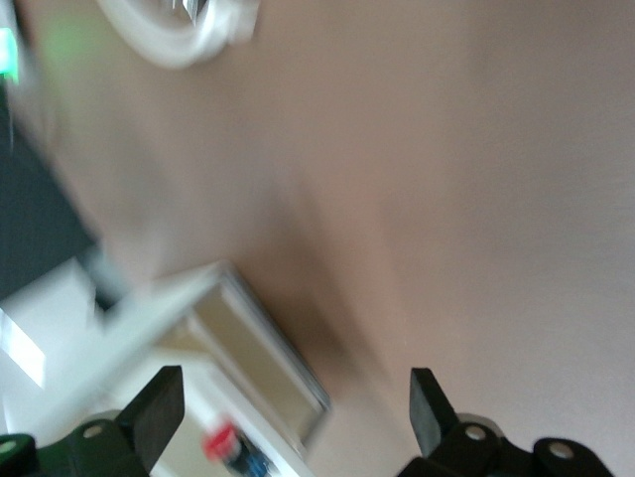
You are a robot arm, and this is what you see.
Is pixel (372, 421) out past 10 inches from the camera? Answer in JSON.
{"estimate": true}
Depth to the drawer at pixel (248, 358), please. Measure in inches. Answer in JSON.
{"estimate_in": 21.4}
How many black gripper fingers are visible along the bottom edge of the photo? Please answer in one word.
Two
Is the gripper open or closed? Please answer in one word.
Open
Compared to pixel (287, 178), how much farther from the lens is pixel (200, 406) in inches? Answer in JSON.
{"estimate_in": 2.9}
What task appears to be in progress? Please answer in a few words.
Possibly handling an item in a drawer
